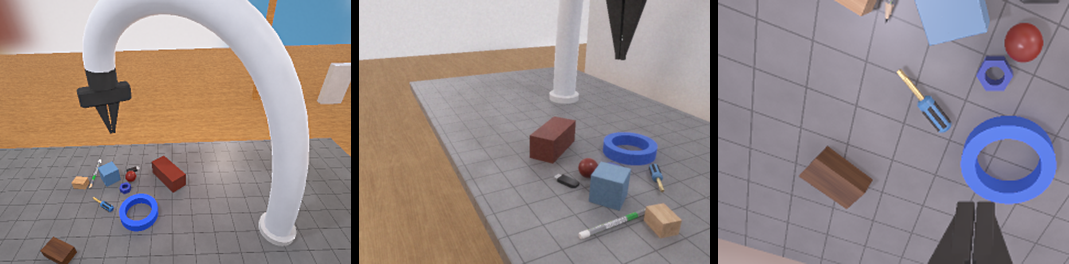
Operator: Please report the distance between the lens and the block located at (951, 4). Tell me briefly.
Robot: 0.253 m, roughly.
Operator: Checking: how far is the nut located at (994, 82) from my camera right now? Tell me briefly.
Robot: 0.315 m or so.
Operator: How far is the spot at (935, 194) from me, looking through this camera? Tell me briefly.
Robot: It's 0.424 m away.
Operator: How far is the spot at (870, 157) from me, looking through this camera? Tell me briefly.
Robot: Its depth is about 0.425 m.
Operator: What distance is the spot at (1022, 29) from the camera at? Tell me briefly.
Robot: Looks like 0.262 m.
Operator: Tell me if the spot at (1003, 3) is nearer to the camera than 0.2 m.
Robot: no
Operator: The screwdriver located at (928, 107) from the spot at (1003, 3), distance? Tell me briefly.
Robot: ~0.130 m
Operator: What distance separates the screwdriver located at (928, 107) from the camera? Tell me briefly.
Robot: Close to 0.344 m.
